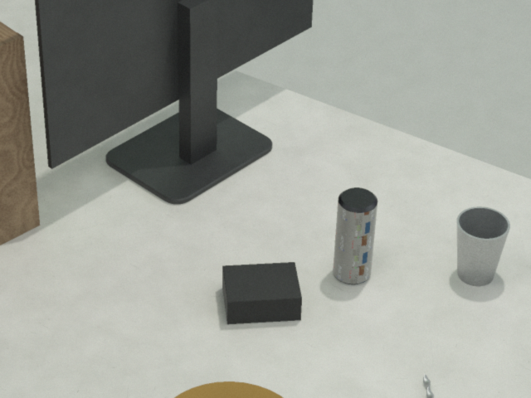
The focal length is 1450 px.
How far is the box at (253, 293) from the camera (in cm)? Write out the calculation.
Physical size ~ 10.1 cm
Opposite edges: (223, 295), (300, 290)
Size in the image = sqrt((300 - 223)**2 + (295 - 290)**2) = 77 px
Depth = focal length * physical size / size in the image = 1450 * 10.1 / 77 = 190.2 cm
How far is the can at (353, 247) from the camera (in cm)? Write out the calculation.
Physical size ~ 13.9 cm
Opposite edges: (351, 284), (358, 187)
Size in the image = sqrt((358 - 351)**2 + (284 - 187)**2) = 97 px
Depth = focal length * physical size / size in the image = 1450 * 13.9 / 97 = 207.8 cm
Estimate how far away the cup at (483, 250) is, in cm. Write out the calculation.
Physical size ~ 10.8 cm
Opposite edges: (483, 206), (483, 285)
Size in the image = 285 - 206 = 79 px
Depth = focal length * physical size / size in the image = 1450 * 10.8 / 79 = 198.2 cm
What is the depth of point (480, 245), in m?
1.94
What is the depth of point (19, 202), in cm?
202.6
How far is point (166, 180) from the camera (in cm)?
215.4
